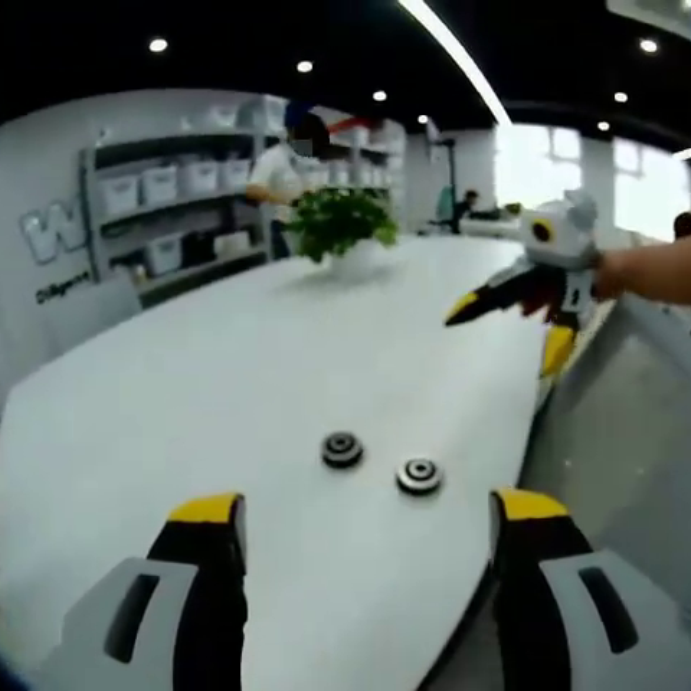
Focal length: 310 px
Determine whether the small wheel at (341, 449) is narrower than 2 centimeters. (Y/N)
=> N
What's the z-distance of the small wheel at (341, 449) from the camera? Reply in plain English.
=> Around 29.6 centimeters.
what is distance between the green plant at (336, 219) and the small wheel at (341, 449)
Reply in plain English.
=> About 72.0 centimeters, straight-line.
